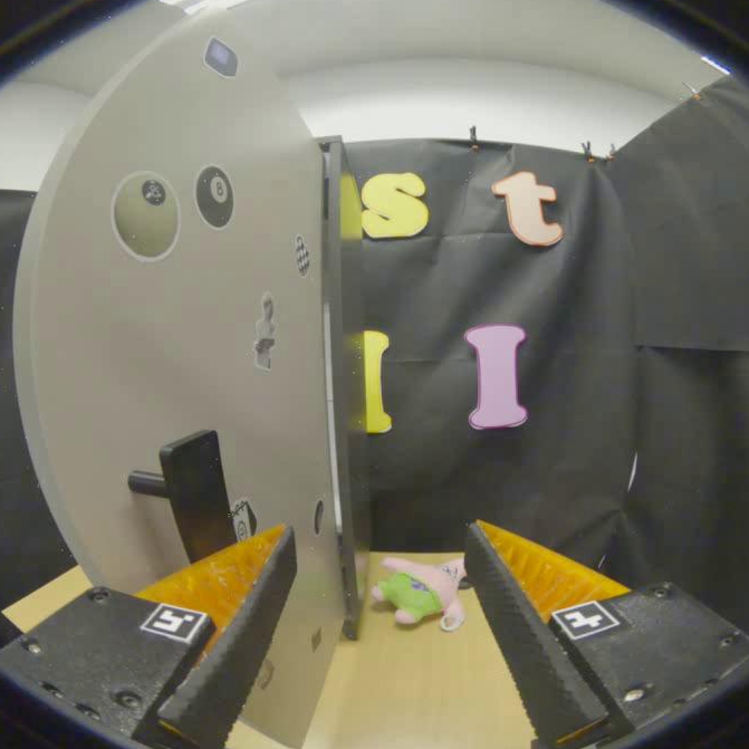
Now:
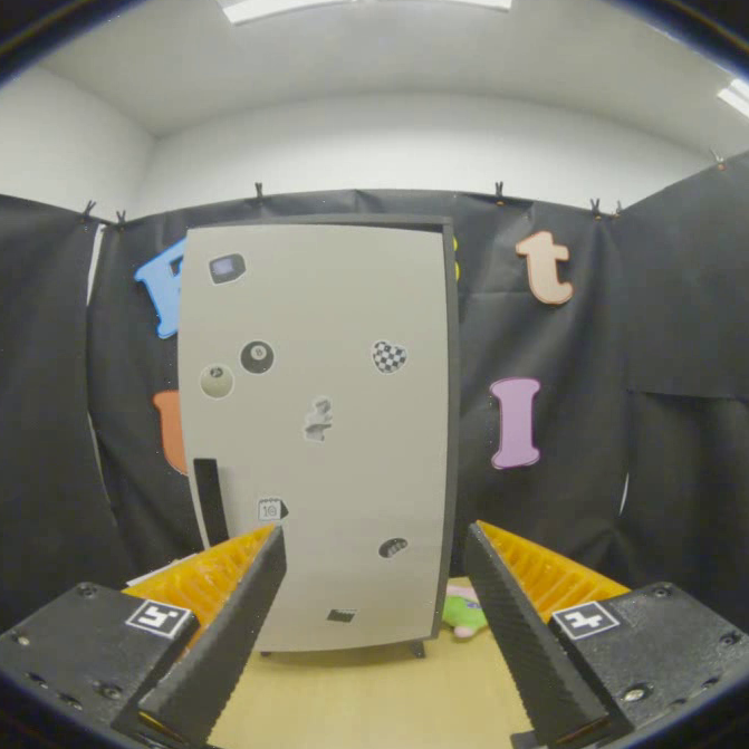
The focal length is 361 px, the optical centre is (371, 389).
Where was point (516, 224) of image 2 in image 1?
[493, 166]
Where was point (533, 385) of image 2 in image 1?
[516, 334]
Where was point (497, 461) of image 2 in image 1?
[475, 420]
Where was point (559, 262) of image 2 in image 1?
[545, 203]
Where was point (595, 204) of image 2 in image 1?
[586, 148]
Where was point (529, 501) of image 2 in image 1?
[517, 471]
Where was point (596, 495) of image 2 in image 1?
[598, 468]
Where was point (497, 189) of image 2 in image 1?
[471, 133]
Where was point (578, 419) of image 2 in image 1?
[575, 376]
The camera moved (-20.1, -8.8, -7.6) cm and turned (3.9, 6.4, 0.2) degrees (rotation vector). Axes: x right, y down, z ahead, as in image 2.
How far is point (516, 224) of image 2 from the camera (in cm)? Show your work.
Same point in image 1: (493, 166)
Lens distortion: too large to triangulate
Depth: about 98.2 cm
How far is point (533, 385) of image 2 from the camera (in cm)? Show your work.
Same point in image 1: (516, 334)
Lens distortion: too large to triangulate
Depth: about 99.8 cm
